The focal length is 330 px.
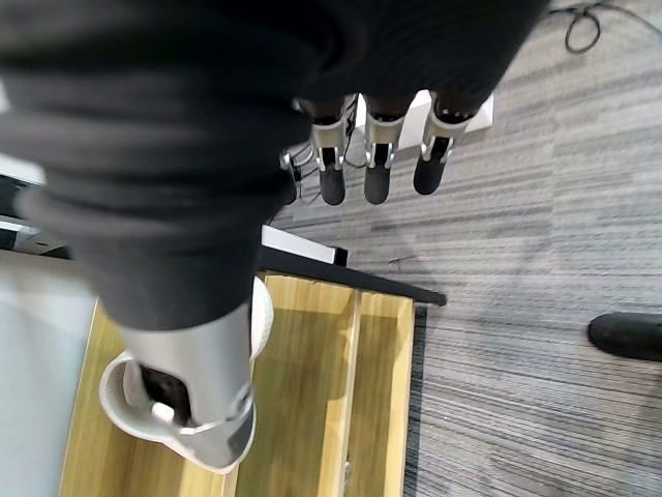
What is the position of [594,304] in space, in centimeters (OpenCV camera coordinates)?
(43.7, 6.0, 51.1)

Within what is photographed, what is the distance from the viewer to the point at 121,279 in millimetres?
56

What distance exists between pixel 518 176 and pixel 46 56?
0.717 metres

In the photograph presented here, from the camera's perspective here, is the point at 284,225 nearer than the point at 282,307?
No

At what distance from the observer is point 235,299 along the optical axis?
0.069m

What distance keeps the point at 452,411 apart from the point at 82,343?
61.1 cm

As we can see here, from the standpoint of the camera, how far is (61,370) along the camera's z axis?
383 millimetres

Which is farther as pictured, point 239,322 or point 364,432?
point 364,432

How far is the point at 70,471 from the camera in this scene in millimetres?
368

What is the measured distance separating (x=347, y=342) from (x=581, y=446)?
0.399 m

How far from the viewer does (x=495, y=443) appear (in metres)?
0.560

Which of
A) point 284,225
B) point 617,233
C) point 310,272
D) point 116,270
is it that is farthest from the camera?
point 284,225

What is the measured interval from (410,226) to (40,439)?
0.702 meters

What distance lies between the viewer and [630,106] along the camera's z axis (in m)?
0.520

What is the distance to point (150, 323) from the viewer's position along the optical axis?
0.208 ft

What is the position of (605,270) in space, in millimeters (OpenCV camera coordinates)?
(453, 6, 509)

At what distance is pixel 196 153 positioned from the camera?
0.047 metres

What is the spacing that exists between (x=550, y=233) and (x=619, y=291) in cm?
13.0

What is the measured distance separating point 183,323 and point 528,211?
2.215 ft

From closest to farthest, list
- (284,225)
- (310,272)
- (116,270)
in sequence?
(116,270)
(310,272)
(284,225)

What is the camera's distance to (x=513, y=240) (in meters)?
0.597

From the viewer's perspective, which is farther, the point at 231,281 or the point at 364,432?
the point at 364,432

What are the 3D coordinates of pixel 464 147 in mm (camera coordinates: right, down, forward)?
(311, -250, 682)
